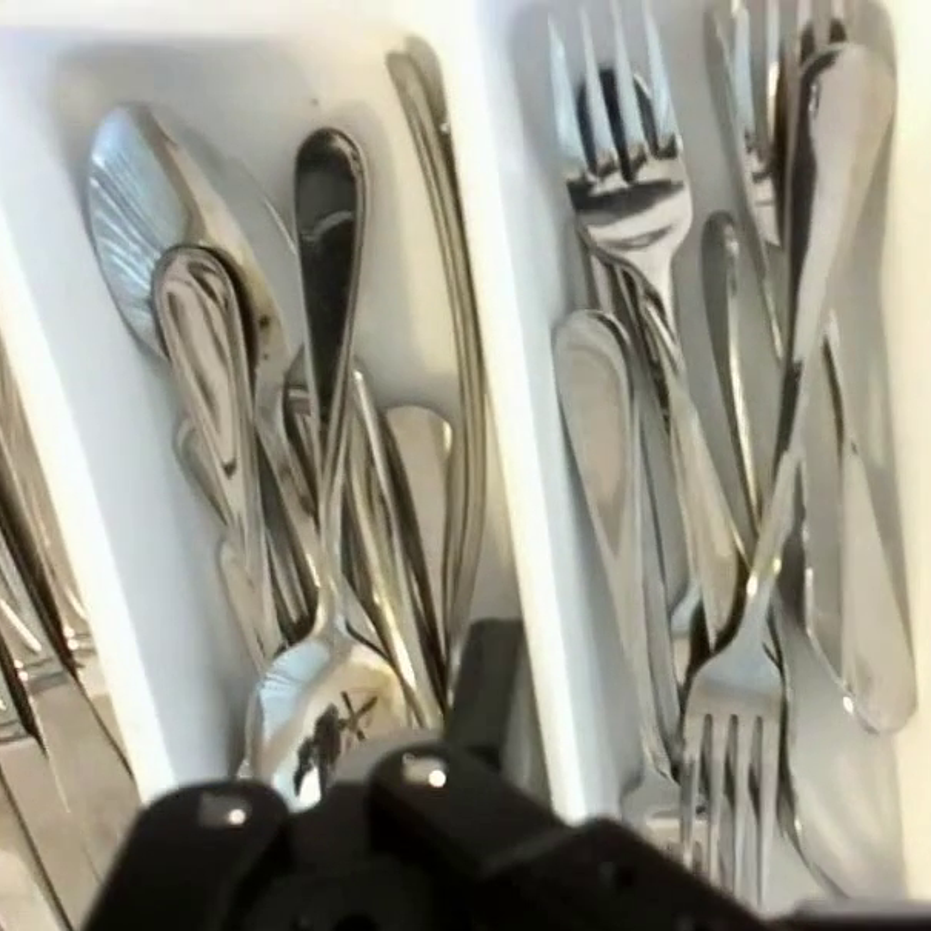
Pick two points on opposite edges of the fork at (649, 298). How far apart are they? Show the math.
Physical size ~ 13.2 cm
Opposite edges: (605, 72), (716, 637)
Size in pixels = sqrt((716 - 605)**2 + (637 - 72)**2) = 576 px
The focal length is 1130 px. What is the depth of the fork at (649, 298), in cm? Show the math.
Depth = focal length * physical size / size in pixels = 1130 * 13.2 / 576 = 25.9 cm
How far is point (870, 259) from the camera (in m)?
0.248
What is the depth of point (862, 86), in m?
0.231
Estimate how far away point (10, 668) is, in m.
0.273
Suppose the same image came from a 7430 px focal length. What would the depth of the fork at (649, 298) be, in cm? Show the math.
Depth = focal length * physical size / size in pixels = 7430 * 13.2 / 576 = 170.3 cm
